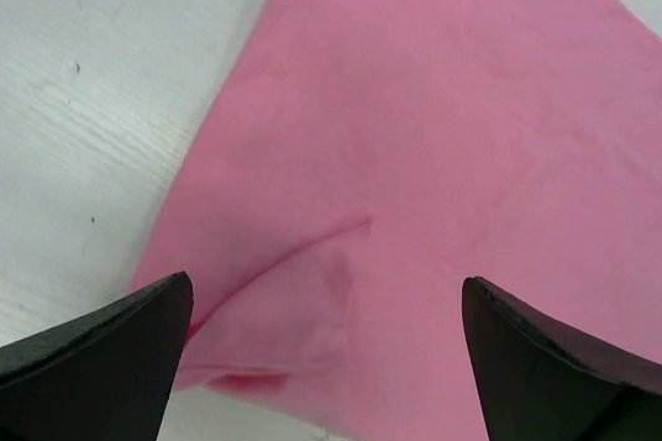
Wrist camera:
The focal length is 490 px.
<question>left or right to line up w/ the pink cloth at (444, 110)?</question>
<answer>It's right for the pink cloth at (444, 110).</answer>
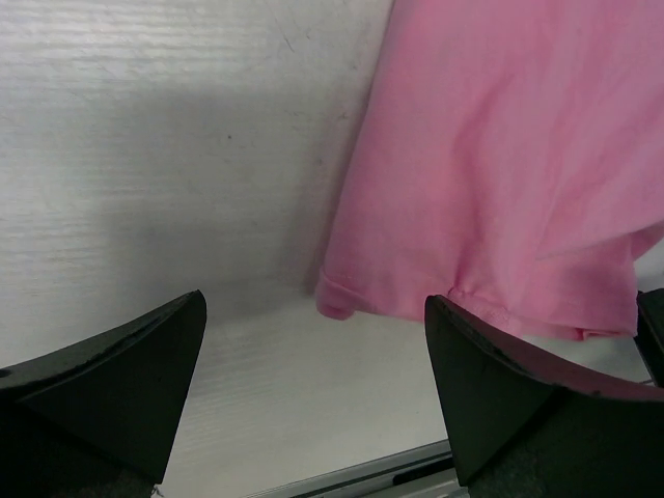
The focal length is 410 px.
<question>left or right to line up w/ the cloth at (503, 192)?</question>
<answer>It's right for the cloth at (503, 192).</answer>
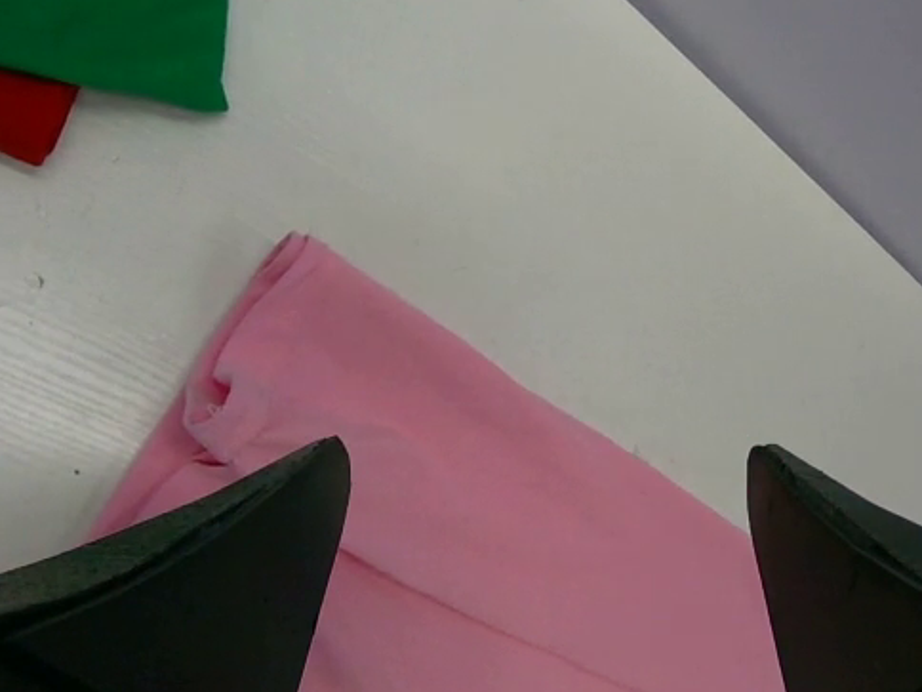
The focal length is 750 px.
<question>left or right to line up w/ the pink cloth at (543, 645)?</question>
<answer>It's left for the pink cloth at (543, 645).</answer>
